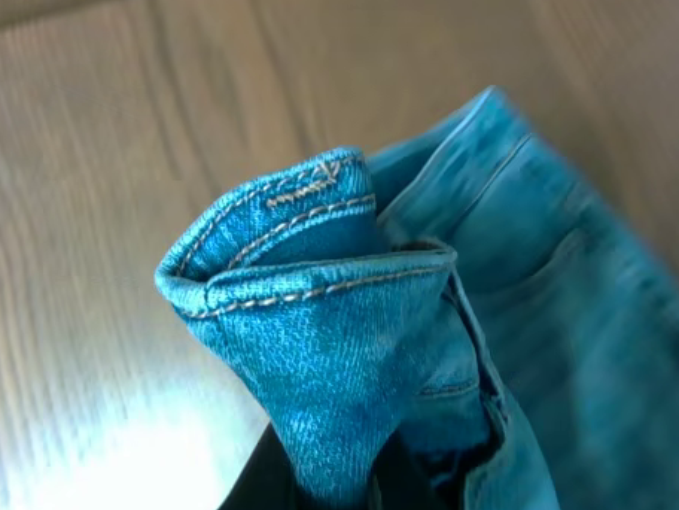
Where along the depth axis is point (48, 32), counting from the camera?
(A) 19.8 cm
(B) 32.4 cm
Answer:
B
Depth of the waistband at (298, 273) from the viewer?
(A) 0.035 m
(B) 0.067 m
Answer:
B
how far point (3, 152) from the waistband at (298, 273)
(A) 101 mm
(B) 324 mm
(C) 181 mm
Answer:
B
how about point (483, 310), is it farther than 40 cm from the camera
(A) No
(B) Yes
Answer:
A
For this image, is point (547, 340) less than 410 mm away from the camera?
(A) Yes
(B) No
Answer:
A
